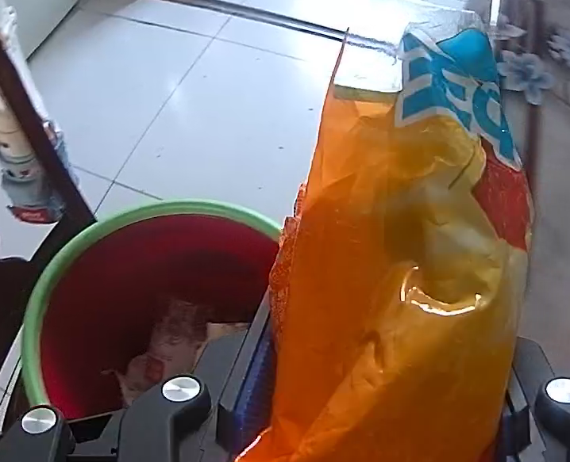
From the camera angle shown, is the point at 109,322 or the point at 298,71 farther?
the point at 298,71

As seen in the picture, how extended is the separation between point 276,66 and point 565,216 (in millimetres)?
1216

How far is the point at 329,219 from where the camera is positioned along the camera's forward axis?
3.48 inches

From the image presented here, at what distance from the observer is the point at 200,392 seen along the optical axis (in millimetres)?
81

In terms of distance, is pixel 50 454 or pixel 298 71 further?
pixel 298 71

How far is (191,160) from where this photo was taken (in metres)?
1.227

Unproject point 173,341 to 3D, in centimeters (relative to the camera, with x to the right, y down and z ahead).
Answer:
(-10.4, 10.1, 43.4)

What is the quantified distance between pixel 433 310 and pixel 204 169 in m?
1.173

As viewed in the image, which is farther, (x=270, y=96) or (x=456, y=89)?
(x=270, y=96)

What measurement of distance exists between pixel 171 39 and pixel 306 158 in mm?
640

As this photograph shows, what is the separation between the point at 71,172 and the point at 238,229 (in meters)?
0.307

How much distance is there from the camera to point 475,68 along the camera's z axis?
0.097 metres

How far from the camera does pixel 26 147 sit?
50.4 cm

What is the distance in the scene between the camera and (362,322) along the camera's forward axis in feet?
0.258

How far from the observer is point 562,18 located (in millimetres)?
416

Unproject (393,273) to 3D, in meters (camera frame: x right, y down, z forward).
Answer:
(0.018, 0.007, 0.080)

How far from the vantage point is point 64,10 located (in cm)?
149.1
